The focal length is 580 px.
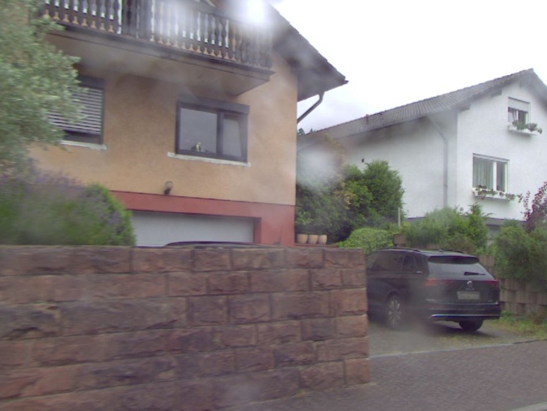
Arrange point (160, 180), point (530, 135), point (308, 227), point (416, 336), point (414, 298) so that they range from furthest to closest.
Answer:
1. point (530, 135)
2. point (308, 227)
3. point (160, 180)
4. point (414, 298)
5. point (416, 336)

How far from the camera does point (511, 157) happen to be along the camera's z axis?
23.1 meters

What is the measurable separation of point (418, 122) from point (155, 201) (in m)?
12.8

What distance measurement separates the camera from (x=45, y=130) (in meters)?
6.31

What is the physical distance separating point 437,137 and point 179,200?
12.0m

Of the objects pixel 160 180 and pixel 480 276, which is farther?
pixel 160 180

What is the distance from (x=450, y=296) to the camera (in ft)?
32.0

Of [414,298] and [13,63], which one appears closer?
[13,63]

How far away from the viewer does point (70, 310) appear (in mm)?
4694

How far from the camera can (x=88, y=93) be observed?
12.6 m

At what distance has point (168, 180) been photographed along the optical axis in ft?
44.1

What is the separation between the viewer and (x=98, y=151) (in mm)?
12685

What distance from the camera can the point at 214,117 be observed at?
17648mm

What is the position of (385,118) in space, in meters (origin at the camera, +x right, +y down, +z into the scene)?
(4.32, -3.21, 22.78)

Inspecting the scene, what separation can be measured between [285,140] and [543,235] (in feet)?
22.0

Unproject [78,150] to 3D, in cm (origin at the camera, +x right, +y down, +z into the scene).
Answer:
(-419, -114, 1241)

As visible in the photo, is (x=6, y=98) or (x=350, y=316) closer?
(x=6, y=98)

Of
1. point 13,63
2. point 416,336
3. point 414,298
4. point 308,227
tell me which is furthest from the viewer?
point 308,227

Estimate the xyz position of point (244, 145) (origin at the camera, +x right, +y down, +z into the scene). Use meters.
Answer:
(-0.75, -1.44, 14.66)

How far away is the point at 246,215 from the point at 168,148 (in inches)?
109

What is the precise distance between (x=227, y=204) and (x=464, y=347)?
25.4ft

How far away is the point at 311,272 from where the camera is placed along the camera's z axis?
601 cm

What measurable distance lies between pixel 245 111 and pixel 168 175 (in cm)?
267
